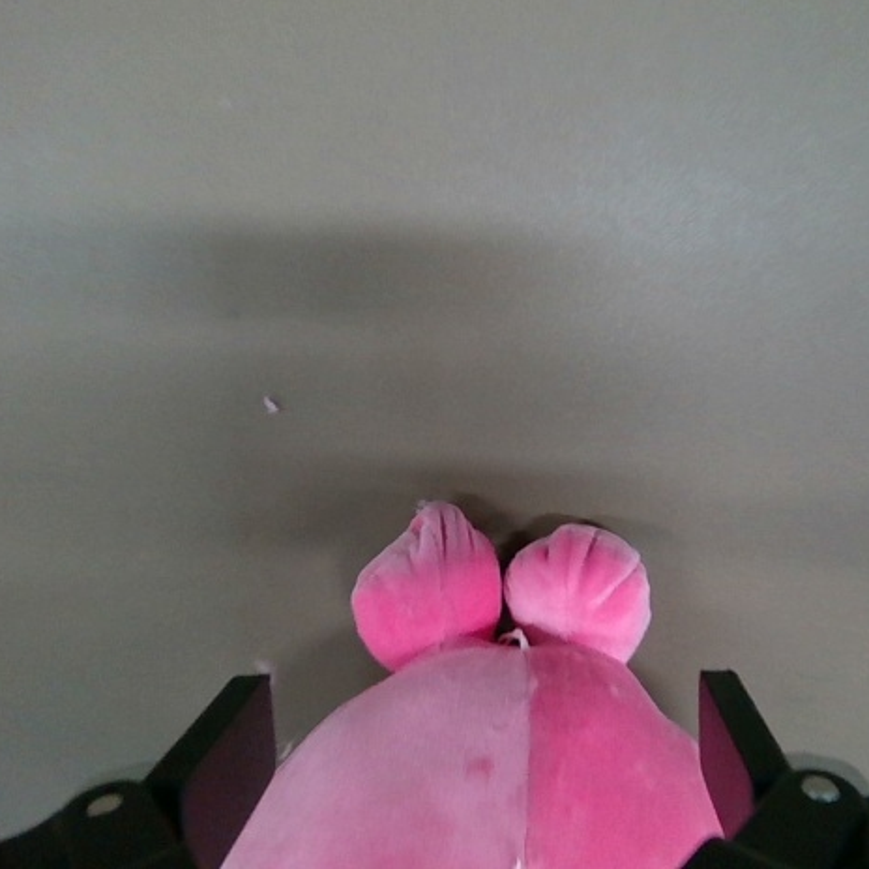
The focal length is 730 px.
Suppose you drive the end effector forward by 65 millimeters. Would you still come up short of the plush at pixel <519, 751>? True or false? False
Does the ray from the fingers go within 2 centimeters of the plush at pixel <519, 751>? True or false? False
